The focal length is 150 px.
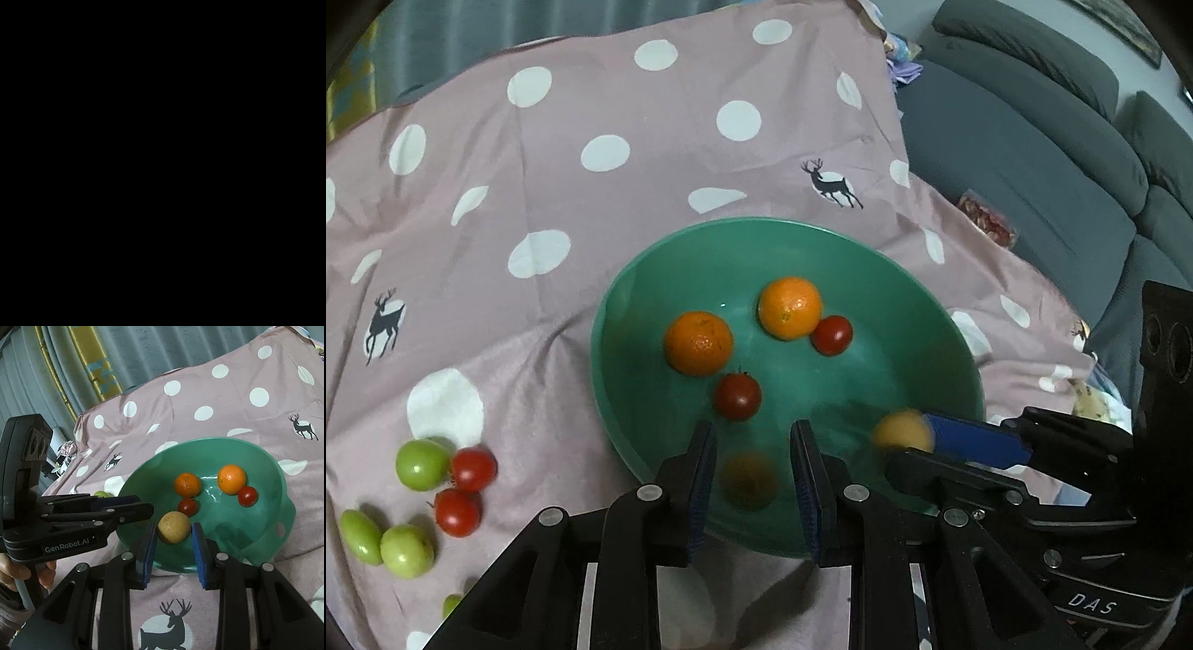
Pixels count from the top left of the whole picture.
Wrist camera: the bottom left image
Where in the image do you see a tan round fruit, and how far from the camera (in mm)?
(174, 528), 107 mm

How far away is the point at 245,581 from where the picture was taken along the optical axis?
57 mm

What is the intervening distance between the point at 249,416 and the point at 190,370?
0.310 m

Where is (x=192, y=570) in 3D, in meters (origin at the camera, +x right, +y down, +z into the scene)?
(0.023, 0.066, 0.107)

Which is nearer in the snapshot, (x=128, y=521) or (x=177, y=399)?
(x=128, y=521)

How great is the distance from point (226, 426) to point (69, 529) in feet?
1.397

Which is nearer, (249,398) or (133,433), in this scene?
(249,398)

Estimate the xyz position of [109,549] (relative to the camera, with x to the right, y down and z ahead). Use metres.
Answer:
(-0.094, 0.107, 0.245)

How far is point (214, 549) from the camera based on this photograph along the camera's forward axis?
85 mm

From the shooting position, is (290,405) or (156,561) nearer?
(156,561)

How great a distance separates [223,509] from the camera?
21.3 centimetres

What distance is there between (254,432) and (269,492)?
0.703ft

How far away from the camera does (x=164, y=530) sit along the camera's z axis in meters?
0.108

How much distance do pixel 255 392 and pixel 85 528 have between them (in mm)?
541

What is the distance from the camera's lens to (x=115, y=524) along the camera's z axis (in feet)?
0.403

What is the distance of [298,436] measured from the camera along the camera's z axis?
25.0 cm

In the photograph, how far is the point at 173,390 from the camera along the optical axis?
509mm

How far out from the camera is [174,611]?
0.134 m
